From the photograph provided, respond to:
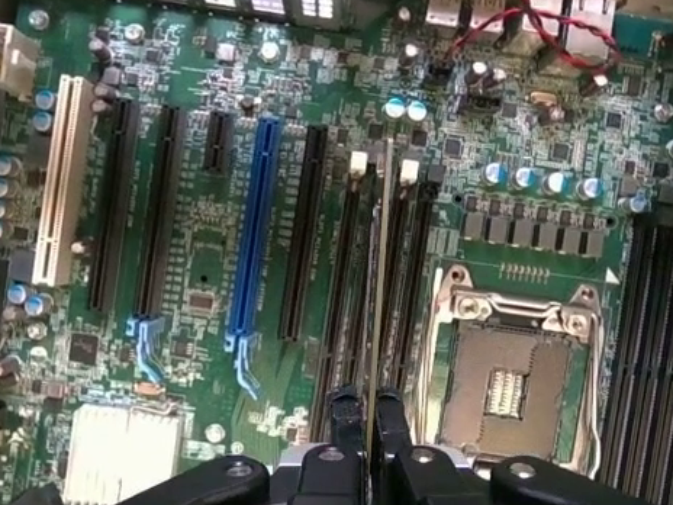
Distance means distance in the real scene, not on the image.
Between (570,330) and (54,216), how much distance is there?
0.720 feet

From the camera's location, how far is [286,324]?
0.235 meters

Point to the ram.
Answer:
[379, 257]

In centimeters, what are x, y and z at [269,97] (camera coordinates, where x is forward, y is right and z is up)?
(24.4, -2.9, 6.6)

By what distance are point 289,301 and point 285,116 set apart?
79 mm

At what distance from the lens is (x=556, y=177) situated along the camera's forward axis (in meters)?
0.240

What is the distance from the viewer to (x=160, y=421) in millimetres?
239

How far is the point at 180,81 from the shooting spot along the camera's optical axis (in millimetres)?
242

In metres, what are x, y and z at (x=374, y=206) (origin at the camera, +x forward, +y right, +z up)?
(0.243, 0.016, 0.019)

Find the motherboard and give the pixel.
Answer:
(203, 273)

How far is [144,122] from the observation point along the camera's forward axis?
0.242 meters

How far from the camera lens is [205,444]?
0.808 feet

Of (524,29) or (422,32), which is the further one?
(422,32)

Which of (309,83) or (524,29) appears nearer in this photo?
(524,29)

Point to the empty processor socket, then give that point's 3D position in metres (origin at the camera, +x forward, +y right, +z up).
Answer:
(506, 388), at (0.247, 0.073, -0.058)

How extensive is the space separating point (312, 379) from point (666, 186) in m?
0.172

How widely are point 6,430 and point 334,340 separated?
0.149m

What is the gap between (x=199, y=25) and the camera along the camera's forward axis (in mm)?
242

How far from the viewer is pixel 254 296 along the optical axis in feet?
0.794
